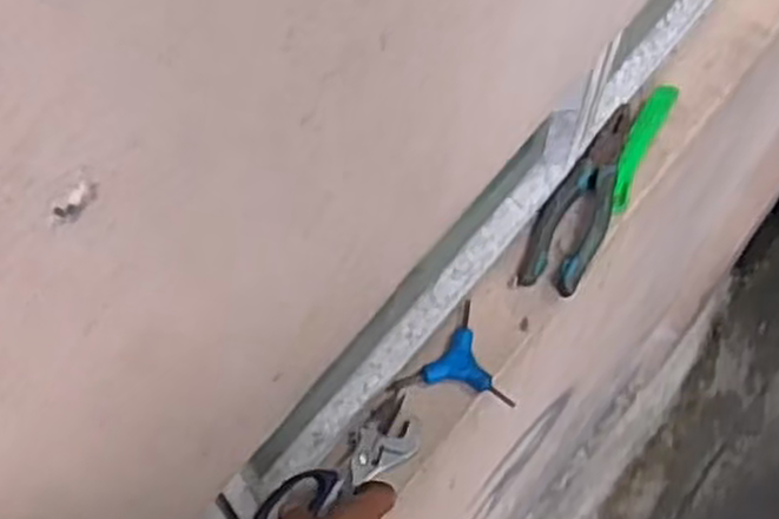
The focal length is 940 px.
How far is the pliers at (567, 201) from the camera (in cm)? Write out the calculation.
Edges: (629, 106), (531, 286)
Actual size across the line of sight ≈ 18.6 cm
Size in the image = √((629 − 531)² + (286 − 106)²) = 205 px
Depth = focal length × actual size ÷ size in the image = 940 × 18.6 ÷ 205 = 85.3 cm
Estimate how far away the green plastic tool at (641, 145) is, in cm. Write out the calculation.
Edges: (671, 84), (612, 212)
Actual size across the line of sight ≈ 13.1 cm
Size in the image = √((671 − 612)² + (212 − 84)²) = 141 px
Depth = focal length × actual size ÷ size in the image = 940 × 13.1 ÷ 141 = 87.3 cm
